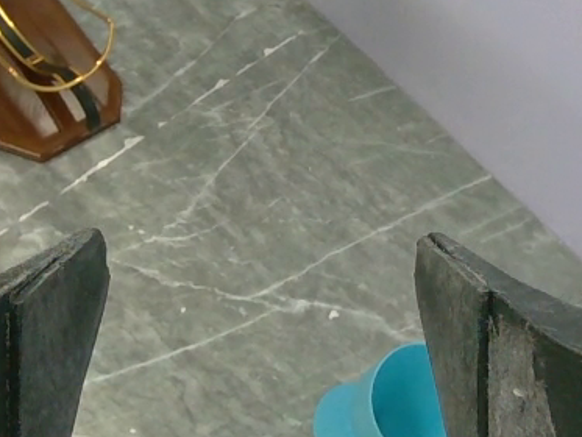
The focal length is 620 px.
Between point (245,181) and point (46,277), which is nearer the lens? Answer in JSON.
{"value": "point (46,277)"}
Between point (400,152) and point (116,395), which is nearer the lens? Answer in JSON.
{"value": "point (116,395)"}
How far are point (100,80) and point (46,277) from each other (inches)? Answer in JSON.
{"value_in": 21.8}
Find the distance between point (100,80) and the camera. Measure in inches. Answer in JSON.
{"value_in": 24.4}
How far is point (328,267) located from point (116,395) (inches)? Answer in JSON.
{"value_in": 8.9}
